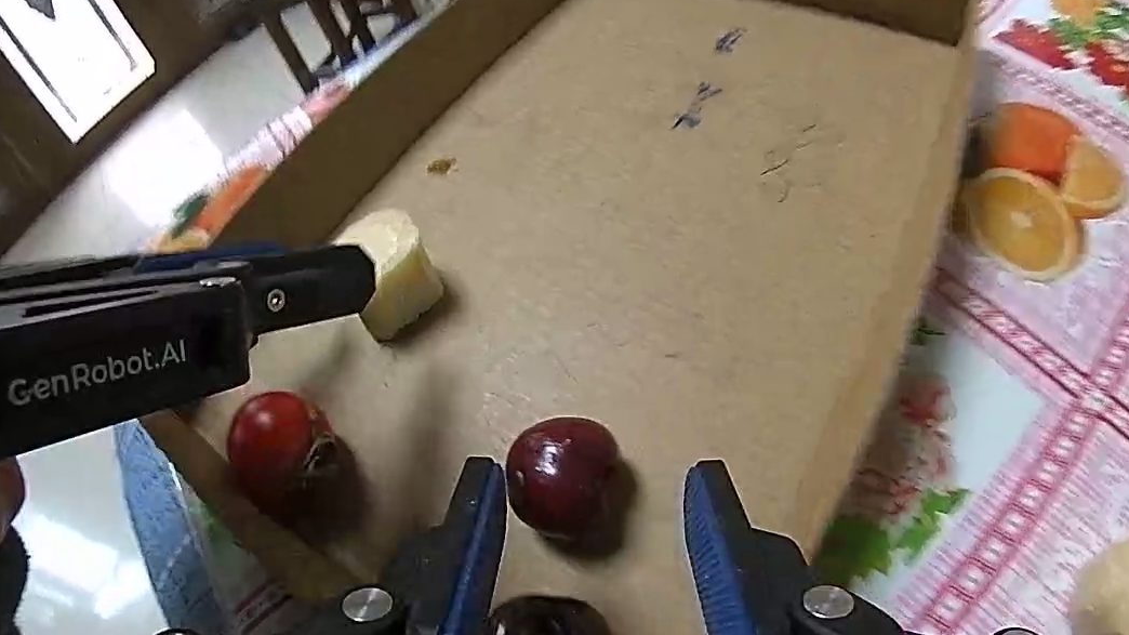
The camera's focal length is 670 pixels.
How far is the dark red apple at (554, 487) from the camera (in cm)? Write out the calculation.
True span ~ 2.8 cm
Endpoints: (542, 533), (573, 418)
Span in the image = sqrt((573 - 542)**2 + (533 - 418)**2) = 119 px
Depth = focal length * true span / span in the image = 670 * 2.8 / 119 = 15.8 cm
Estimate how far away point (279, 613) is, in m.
0.163
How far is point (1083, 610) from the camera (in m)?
0.112
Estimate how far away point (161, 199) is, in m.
1.942
